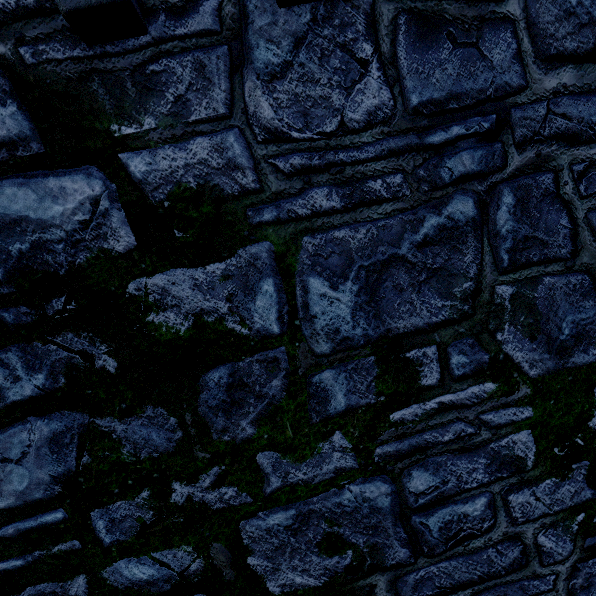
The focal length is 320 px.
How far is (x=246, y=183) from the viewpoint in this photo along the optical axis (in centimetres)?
182

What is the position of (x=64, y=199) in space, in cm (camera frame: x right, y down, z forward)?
(-124, -52, 175)

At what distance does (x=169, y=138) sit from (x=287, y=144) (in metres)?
0.63

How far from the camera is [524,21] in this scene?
185cm

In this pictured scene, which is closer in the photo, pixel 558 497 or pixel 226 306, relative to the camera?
pixel 226 306

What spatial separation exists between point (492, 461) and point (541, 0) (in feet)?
9.46

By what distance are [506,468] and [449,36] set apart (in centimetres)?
280

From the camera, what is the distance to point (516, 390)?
2.15 meters

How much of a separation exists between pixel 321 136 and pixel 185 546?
2.69 meters

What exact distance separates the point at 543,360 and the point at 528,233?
0.87m

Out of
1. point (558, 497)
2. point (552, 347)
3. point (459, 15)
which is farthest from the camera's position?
point (558, 497)

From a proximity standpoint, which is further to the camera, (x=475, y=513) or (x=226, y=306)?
(x=475, y=513)

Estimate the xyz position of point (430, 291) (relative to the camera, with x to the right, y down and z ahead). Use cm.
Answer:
(84, -4, 200)

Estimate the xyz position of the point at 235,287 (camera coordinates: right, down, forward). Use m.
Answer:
(-0.36, -0.06, 1.89)

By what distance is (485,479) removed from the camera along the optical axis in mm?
2218

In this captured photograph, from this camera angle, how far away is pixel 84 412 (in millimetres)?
1900

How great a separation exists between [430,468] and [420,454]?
14cm

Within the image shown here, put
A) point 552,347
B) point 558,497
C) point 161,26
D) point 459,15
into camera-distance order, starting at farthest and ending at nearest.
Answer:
1. point 558,497
2. point 552,347
3. point 459,15
4. point 161,26

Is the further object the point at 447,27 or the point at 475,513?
the point at 475,513

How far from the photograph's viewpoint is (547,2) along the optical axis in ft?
6.07

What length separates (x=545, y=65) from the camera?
189 cm

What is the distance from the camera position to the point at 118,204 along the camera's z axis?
5.83 feet

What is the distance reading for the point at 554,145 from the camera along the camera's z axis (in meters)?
1.96
